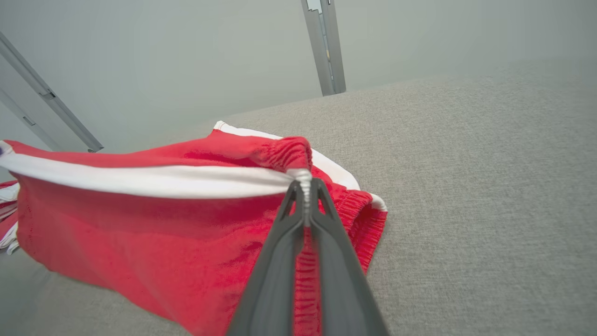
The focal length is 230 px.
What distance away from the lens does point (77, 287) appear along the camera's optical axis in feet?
0.72

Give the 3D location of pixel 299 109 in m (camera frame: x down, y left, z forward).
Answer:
(-0.094, -0.002, 0.377)

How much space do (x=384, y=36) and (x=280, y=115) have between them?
40.8 cm

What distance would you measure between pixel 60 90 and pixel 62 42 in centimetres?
20.5

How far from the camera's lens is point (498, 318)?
0.12 meters

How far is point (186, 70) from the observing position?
0.70m

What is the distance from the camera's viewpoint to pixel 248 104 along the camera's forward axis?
2.477 feet

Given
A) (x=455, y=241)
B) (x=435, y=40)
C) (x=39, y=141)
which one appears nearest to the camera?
(x=455, y=241)

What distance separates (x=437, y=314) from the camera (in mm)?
133

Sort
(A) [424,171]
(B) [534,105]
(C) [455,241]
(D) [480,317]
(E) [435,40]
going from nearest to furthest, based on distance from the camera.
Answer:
(D) [480,317]
(C) [455,241]
(A) [424,171]
(B) [534,105]
(E) [435,40]

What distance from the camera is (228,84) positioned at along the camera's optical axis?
71.9 cm

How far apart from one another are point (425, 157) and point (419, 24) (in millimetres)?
512

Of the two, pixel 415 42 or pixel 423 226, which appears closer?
pixel 423 226

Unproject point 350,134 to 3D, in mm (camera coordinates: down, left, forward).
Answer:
(-39, -63, 279)

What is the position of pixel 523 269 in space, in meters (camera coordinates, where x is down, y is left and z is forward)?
(0.063, -0.139, 0.136)

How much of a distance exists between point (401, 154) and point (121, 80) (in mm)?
912

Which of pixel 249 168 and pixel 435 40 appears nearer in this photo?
pixel 249 168

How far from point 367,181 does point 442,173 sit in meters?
0.07

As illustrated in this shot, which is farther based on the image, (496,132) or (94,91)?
(94,91)

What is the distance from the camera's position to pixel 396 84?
36.6cm

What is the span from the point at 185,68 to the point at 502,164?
78.8 cm

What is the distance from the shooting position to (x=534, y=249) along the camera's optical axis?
14.1cm

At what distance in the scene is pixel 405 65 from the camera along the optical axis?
62.0 cm
